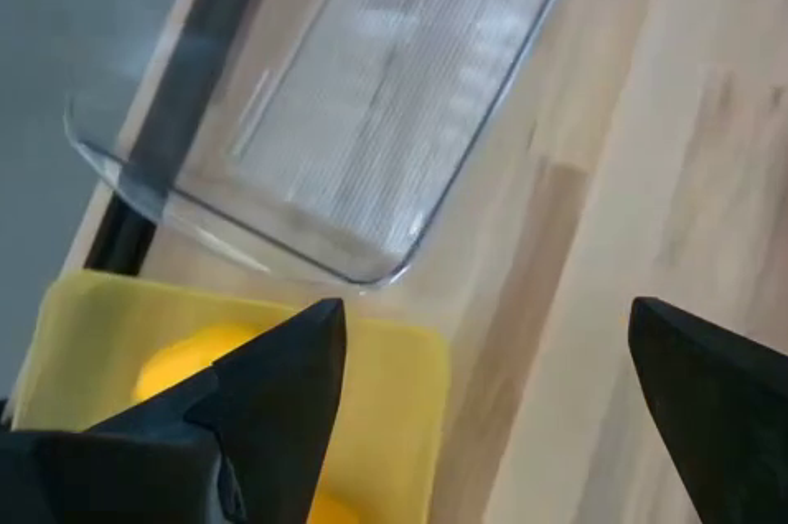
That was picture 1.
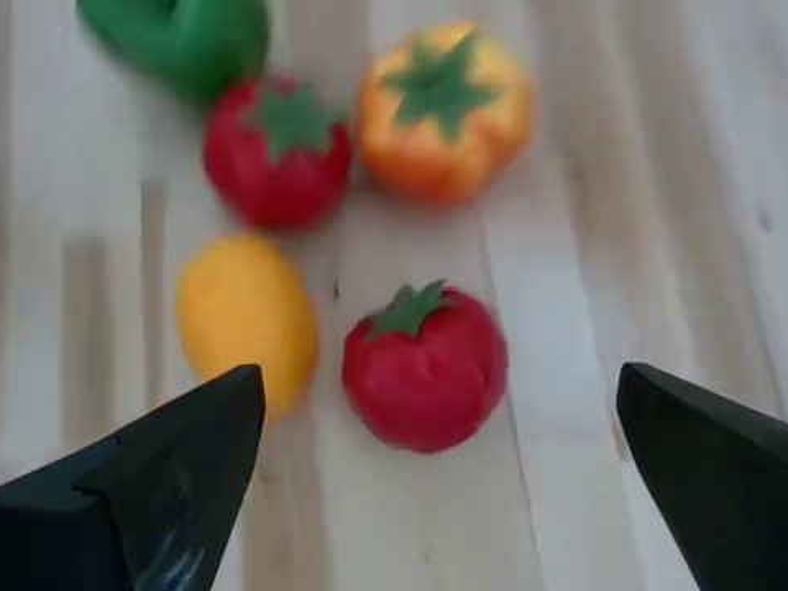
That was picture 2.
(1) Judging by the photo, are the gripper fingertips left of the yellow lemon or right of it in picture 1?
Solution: right
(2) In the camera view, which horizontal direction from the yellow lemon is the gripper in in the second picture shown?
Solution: right
